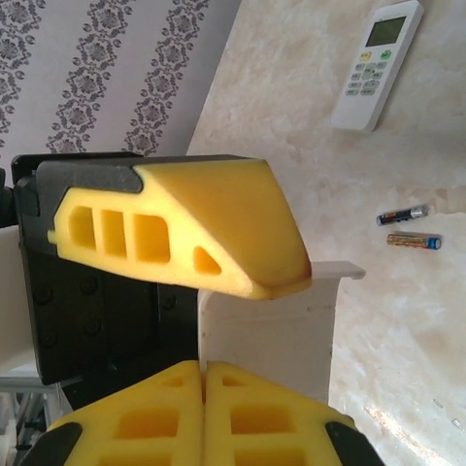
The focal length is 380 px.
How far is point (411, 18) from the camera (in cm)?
36.3
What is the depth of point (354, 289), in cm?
36.4
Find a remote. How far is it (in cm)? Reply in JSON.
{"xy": [389, 33], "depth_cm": 38.0}
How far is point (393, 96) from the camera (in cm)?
37.8
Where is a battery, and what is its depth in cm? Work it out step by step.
Position in the image: (411, 240)
Opposite edges: (386, 237), (440, 243)
Size in the image = √((440 - 386)² + (243 - 237)²) = 54 px
True size ≈ 4.5 cm
Depth = focal length × true size / size in the image = 380 × 4.5 / 54 = 31.7 cm
